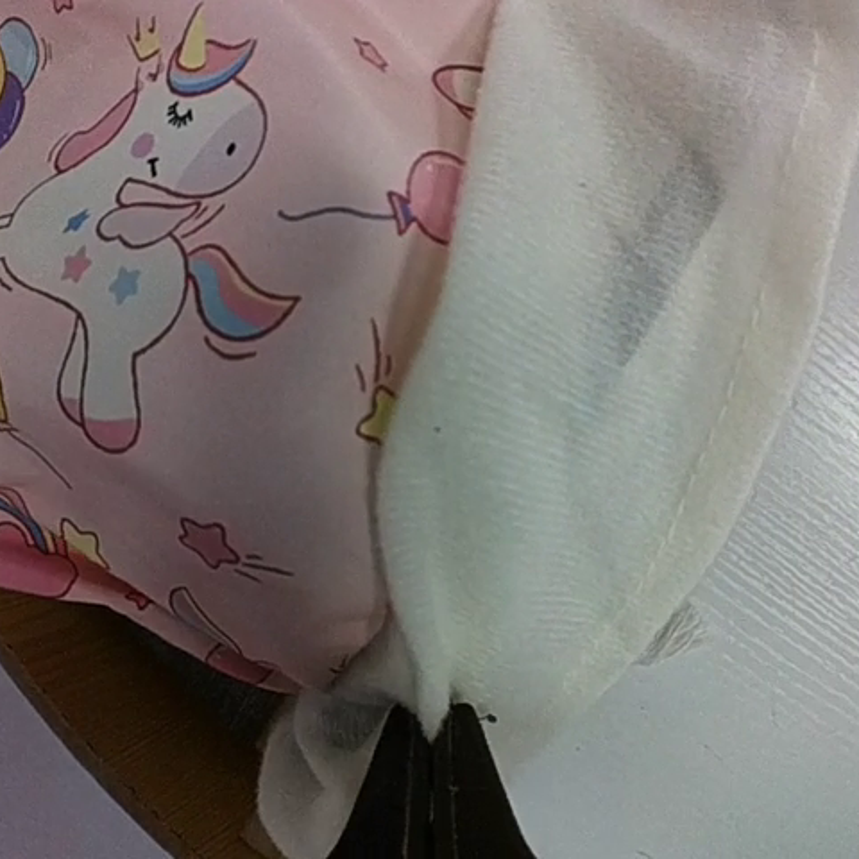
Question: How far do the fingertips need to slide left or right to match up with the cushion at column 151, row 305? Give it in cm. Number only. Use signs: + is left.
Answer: +5.7

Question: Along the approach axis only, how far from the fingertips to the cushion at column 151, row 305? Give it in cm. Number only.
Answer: 4.8

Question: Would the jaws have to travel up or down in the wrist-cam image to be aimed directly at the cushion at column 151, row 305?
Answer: up

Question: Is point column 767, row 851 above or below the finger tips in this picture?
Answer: below

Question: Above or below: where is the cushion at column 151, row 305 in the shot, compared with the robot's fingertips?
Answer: above

